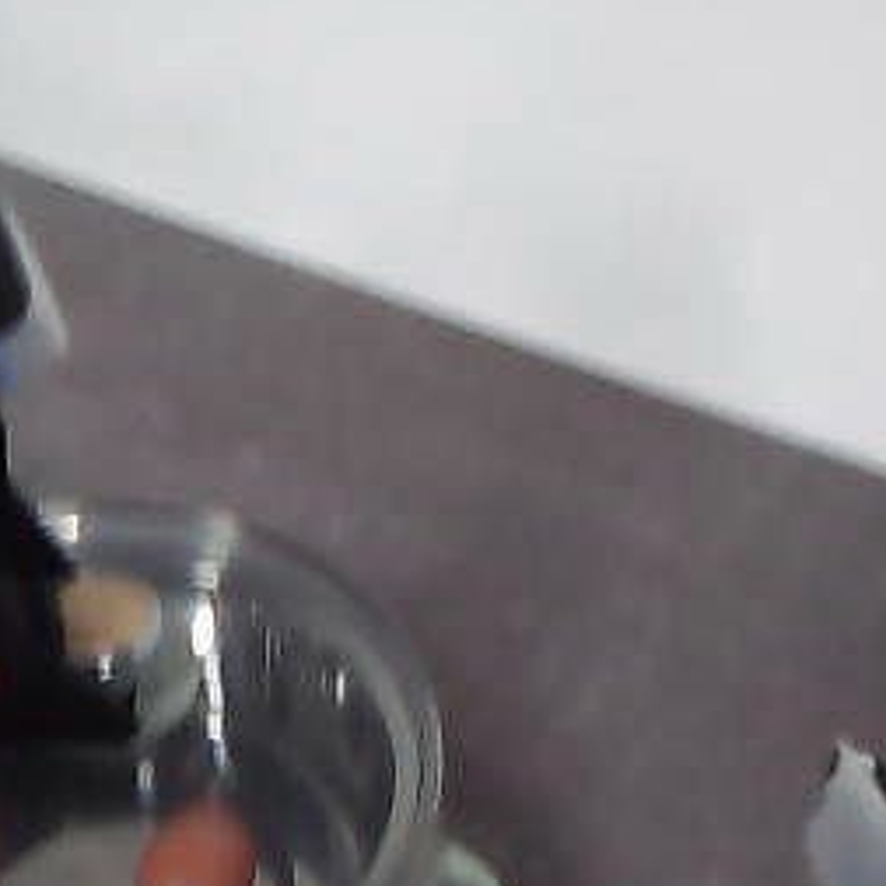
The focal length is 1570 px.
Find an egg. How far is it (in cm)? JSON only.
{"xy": [201, 863], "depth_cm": 58.0}
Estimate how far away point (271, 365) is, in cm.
98.1
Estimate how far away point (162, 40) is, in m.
1.041
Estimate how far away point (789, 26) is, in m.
0.807
